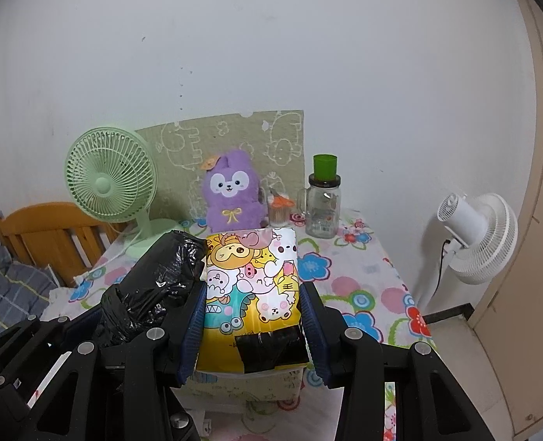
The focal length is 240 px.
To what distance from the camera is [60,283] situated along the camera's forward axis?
0.719 m

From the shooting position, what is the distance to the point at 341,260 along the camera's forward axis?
0.478m

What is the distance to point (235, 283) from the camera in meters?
0.110

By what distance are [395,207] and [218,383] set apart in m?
0.678

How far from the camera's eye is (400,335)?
11.92 inches

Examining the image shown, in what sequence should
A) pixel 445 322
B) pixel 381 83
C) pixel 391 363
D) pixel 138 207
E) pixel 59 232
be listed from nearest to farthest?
pixel 391 363 → pixel 138 207 → pixel 381 83 → pixel 59 232 → pixel 445 322

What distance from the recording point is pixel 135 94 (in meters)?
0.493

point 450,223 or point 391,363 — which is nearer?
point 391,363

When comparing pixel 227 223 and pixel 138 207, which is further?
pixel 227 223

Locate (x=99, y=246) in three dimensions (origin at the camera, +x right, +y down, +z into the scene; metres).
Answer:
(-0.601, 0.088, 0.684)

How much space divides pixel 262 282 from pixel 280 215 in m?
0.484

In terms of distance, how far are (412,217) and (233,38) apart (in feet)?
2.400

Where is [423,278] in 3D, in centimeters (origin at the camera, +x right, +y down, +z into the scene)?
(62.8, 23.2, 82.4)

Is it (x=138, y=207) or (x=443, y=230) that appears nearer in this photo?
(x=138, y=207)

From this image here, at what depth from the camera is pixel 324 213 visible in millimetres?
523

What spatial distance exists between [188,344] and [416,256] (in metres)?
0.904

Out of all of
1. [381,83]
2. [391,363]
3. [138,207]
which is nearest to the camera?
[391,363]

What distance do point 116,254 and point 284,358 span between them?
591mm

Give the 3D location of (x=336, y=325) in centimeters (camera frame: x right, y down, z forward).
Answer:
(2.6, 4.0, 8.4)

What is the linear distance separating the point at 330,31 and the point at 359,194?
0.452 metres

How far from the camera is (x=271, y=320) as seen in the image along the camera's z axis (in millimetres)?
100

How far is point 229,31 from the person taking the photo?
438 mm

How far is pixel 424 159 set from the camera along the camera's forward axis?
1.973ft
